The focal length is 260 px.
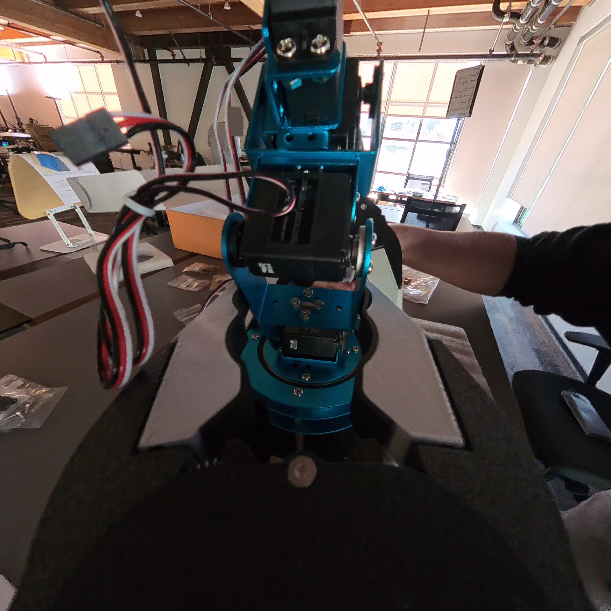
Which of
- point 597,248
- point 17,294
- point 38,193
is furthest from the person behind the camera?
point 38,193

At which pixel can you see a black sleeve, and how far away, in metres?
[563, 270], 0.320 metres

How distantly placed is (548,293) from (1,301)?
0.764m

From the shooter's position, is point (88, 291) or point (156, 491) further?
point (88, 291)

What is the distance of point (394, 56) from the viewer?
4627 millimetres

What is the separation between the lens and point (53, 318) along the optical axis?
1.146 feet

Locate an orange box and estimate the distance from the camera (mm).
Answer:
(195, 231), 542 mm

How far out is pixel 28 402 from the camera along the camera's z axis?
237 millimetres

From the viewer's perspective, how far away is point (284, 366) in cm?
19.0

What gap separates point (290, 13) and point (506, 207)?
6.126 m

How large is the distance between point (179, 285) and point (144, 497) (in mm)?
444

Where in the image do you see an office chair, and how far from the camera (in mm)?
(562, 413), 1035 mm

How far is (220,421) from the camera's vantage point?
0.065 meters

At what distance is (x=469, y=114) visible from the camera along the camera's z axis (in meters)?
2.070

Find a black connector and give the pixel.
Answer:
(87, 137)

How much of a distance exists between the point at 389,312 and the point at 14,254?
1.605 meters

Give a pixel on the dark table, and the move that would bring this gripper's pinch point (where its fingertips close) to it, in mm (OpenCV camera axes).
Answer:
[49, 347], offset (-304, 64, 152)

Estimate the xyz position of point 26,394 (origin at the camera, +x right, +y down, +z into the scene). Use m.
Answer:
(-0.266, 0.085, 0.244)

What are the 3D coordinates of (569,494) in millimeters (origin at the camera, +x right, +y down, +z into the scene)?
(1211, 868, 1178)

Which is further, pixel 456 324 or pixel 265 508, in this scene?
pixel 456 324

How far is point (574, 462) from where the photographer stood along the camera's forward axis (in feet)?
2.871

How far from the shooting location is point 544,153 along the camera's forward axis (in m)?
3.686
